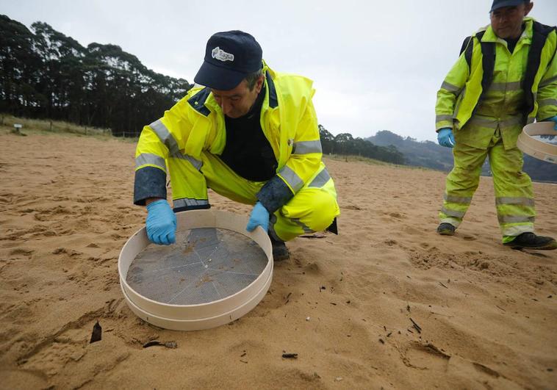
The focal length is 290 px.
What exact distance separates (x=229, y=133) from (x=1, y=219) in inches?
75.6

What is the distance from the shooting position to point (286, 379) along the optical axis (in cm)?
99

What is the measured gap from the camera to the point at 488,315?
1.39 metres

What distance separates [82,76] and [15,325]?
30.4 metres

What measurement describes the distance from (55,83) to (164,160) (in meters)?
30.3

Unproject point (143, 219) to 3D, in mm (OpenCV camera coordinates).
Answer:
(-1207, 217, 2562)

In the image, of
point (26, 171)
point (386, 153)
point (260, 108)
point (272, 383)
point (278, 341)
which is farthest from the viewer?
point (386, 153)

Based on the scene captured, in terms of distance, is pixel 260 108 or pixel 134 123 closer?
pixel 260 108

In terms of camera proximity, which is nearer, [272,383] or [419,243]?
[272,383]

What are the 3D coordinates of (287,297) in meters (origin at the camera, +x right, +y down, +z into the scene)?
(0.05, 0.53, 1.48)

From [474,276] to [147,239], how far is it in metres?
2.04

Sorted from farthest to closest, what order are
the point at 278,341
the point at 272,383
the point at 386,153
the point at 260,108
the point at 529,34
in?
the point at 386,153 → the point at 529,34 → the point at 260,108 → the point at 278,341 → the point at 272,383

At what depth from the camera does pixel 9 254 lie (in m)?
1.73

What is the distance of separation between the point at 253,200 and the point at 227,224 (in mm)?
286

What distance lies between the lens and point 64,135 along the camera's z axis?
12.4 m

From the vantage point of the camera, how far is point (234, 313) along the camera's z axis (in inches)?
48.8

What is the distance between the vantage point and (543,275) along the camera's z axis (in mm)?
1836

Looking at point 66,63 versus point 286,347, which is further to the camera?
point 66,63

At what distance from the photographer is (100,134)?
1734 cm

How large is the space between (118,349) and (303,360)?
0.70 meters

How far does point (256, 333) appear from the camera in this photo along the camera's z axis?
1.20m

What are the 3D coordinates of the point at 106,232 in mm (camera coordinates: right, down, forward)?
(-1313, 287, 2191)

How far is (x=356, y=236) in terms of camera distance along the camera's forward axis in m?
2.50
